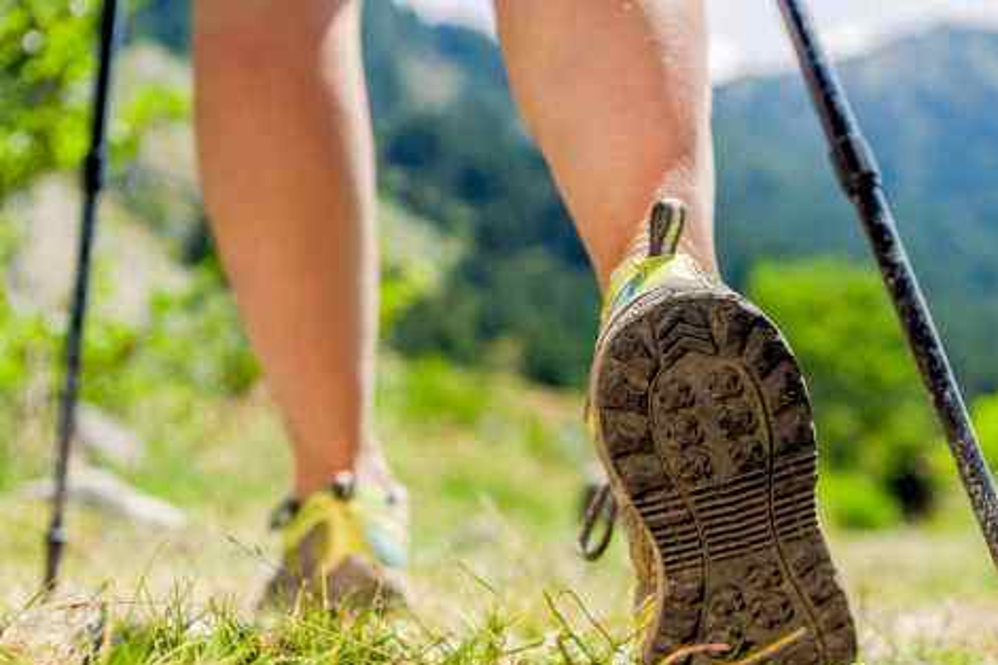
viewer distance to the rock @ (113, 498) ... 2724 millimetres
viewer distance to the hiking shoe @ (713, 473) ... 890 millimetres
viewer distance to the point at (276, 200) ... 1124 millimetres
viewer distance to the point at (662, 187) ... 954 millimetres
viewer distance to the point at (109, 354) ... 2754 millimetres
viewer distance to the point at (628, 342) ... 880 millimetres
